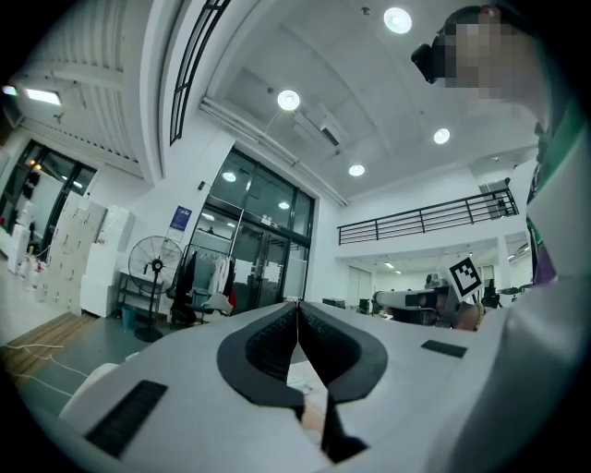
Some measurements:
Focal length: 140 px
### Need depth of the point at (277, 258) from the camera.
Roughly 4.288 meters

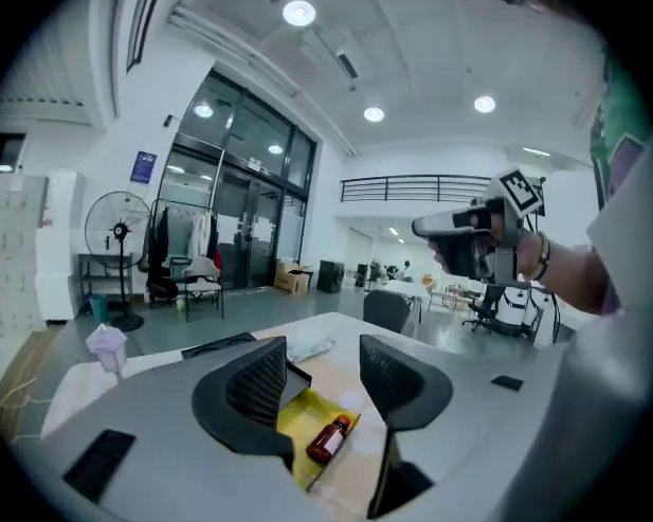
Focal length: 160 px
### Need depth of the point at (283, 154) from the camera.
Roughly 3.948 meters

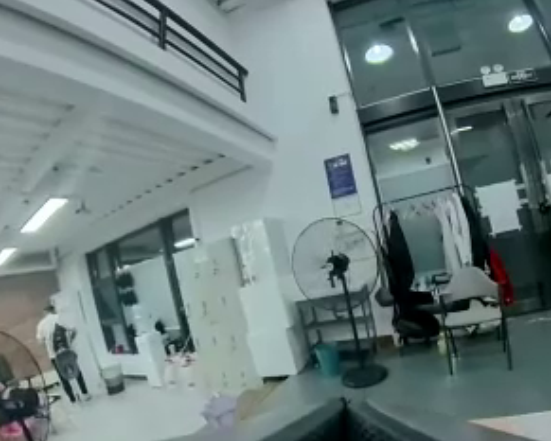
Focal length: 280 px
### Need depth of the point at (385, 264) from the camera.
Roughly 2.826 meters

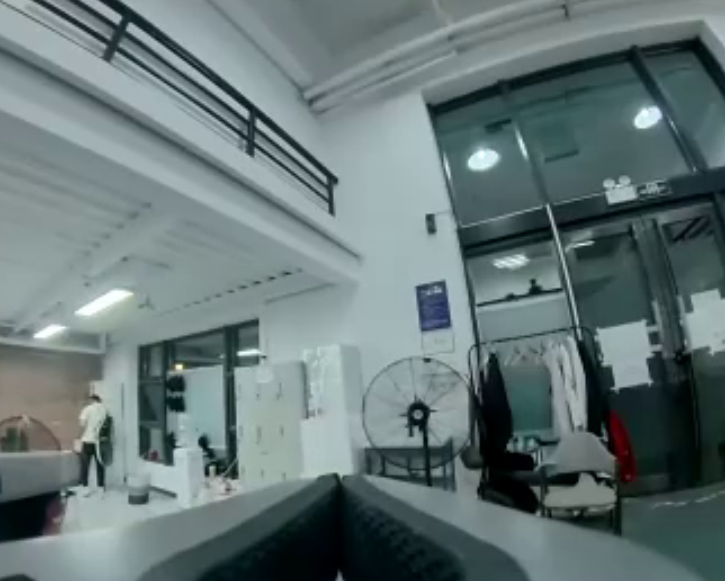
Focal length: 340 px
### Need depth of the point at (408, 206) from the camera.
Roughly 3.717 meters

